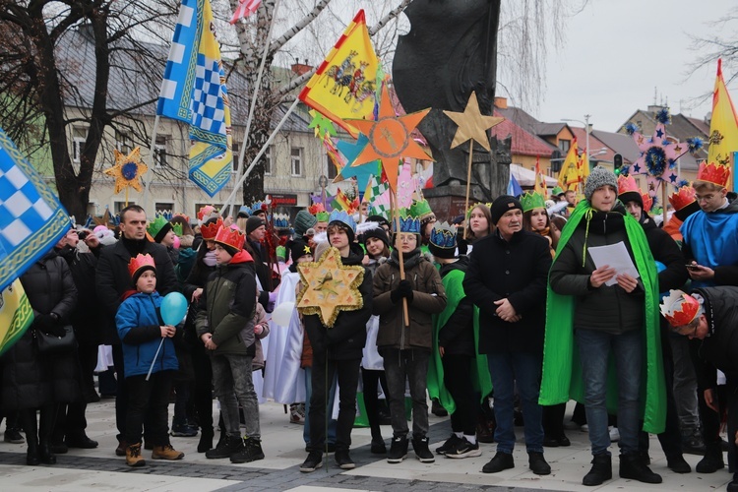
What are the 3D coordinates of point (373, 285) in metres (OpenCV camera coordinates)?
(0.03, 0.31, 7.89)

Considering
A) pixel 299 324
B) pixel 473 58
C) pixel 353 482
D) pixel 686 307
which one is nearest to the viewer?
pixel 686 307

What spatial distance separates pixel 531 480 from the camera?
6.80m

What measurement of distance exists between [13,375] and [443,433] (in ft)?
11.6

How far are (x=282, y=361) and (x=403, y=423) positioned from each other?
1.39 metres

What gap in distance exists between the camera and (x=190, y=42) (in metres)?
10.5

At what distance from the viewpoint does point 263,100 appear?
2092cm

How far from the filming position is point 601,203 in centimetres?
686

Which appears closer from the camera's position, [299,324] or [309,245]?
[299,324]

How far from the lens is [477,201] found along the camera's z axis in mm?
14633

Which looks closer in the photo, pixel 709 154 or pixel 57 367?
pixel 57 367

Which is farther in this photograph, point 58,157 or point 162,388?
point 58,157

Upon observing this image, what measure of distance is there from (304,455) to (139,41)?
16.4 metres

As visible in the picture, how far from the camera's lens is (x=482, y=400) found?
27.3 ft

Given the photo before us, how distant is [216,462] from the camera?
7926 millimetres

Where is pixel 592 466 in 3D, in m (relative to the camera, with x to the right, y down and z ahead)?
(1.48, 1.46, 6.77)

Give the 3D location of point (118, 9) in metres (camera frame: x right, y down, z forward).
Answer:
(-5.50, -5.20, 22.47)

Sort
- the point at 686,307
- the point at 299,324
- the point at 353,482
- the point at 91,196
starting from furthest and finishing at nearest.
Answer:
1. the point at 91,196
2. the point at 299,324
3. the point at 353,482
4. the point at 686,307

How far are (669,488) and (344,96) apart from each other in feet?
19.2

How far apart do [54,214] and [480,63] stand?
10.0 m

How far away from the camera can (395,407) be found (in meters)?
7.72

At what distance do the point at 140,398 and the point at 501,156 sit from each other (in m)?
8.34

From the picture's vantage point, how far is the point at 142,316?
8.02 m
